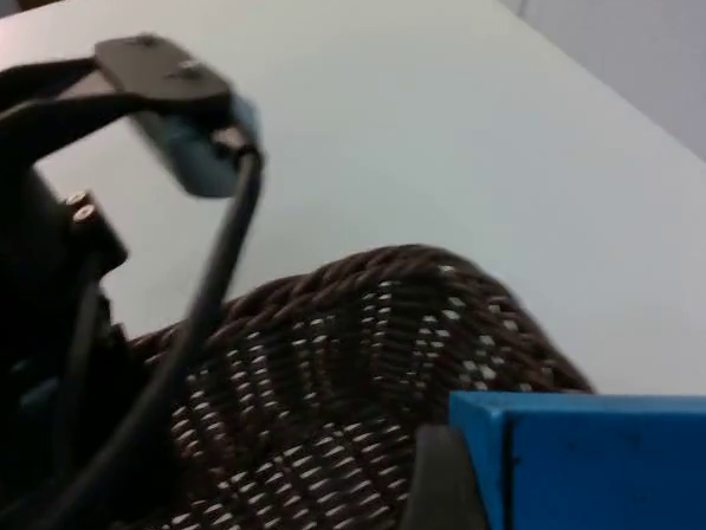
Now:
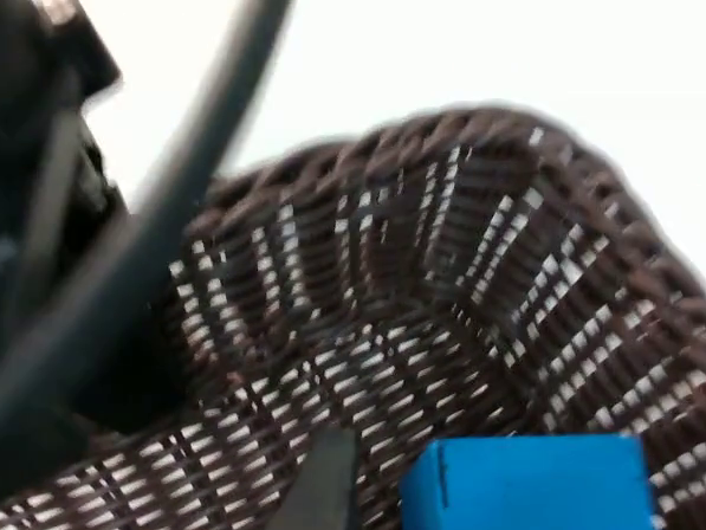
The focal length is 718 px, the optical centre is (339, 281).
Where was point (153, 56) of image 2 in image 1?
[137, 178]
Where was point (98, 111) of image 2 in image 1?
hidden
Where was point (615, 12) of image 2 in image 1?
[539, 128]
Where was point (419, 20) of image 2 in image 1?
[369, 140]
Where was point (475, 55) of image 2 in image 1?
[419, 168]
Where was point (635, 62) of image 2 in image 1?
[557, 170]
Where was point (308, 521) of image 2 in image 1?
on the gripper
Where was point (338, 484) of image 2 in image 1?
on the gripper
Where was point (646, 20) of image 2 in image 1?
[566, 134]
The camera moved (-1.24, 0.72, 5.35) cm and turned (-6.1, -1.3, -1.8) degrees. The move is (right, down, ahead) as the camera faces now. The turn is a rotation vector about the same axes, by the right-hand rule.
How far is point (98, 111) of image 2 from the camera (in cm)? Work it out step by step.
Match in image 1: hidden, so can't triangulate
Depth ≈ 41.0 cm
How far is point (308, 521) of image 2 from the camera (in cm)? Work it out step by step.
Match in image 1: it moves with the camera, so can't triangulate
Depth ≈ 8.5 cm
